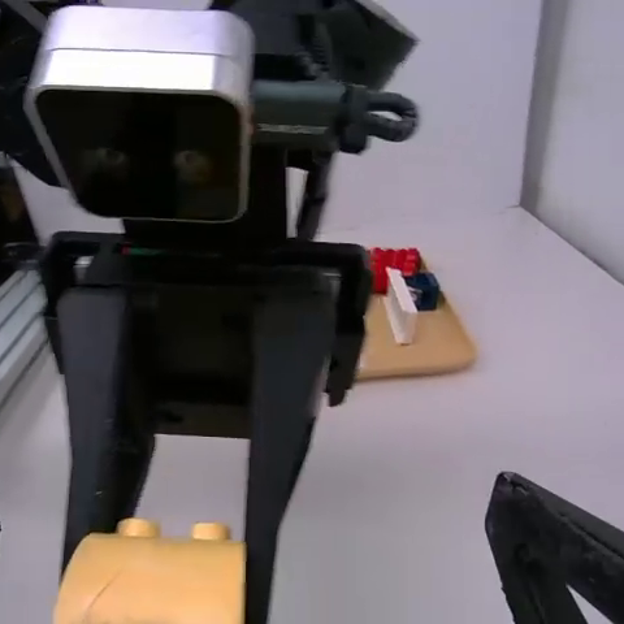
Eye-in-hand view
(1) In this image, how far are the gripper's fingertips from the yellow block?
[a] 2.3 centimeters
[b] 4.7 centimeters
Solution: [a]
